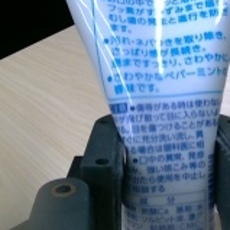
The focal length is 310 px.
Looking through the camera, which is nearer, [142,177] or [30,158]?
[142,177]

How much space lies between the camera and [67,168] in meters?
0.31

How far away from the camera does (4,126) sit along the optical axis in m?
0.40

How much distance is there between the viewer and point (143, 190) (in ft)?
0.29

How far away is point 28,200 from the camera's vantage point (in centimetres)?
29.0

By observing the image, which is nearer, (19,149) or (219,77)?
(219,77)

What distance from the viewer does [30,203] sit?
0.941 feet

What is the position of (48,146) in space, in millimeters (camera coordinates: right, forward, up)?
(-73, 351, -35)

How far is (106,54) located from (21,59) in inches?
19.95

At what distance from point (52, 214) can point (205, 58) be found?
55mm

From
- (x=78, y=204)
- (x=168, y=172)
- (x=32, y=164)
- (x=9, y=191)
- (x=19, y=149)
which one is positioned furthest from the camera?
(x=19, y=149)

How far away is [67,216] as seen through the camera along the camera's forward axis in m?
0.06

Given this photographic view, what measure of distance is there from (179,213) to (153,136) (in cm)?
2.3

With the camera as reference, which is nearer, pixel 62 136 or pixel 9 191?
pixel 9 191

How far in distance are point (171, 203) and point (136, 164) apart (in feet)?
0.05

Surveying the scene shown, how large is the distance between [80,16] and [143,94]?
28mm

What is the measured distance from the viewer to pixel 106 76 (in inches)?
3.47

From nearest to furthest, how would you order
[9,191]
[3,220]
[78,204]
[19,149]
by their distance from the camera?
1. [78,204]
2. [3,220]
3. [9,191]
4. [19,149]

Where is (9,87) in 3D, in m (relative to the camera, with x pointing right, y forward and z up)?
(-0.158, 0.485, 0.041)

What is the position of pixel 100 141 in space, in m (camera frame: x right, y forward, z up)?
(-0.004, 0.087, -0.007)

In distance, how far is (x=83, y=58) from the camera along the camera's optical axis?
51.8cm

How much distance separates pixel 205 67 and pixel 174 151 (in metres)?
0.02

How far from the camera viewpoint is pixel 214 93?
0.279ft
